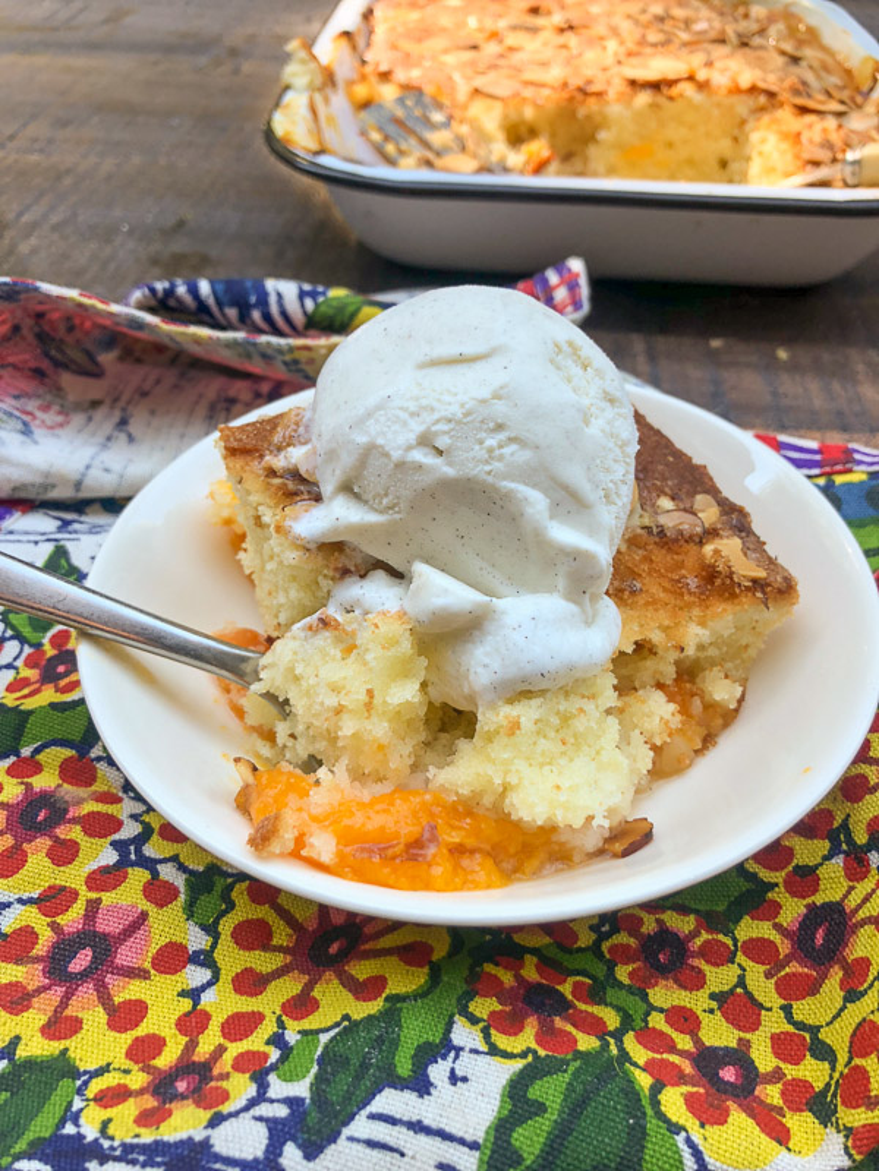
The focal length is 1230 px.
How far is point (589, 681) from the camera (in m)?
0.22
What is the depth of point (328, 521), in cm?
22.5
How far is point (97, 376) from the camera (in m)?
0.32
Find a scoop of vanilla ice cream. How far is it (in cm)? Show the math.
Position in the image: (476, 485)
Endpoints: (429, 294), (526, 690)
Size in the image = sqrt((526 - 429)^2 + (690 - 294)^2) = 408 px
Actual size: about 7.2 cm
Distance from the camera = focal length * actual size / size in the image = 1230 * 7.2 / 408 = 21.7 cm
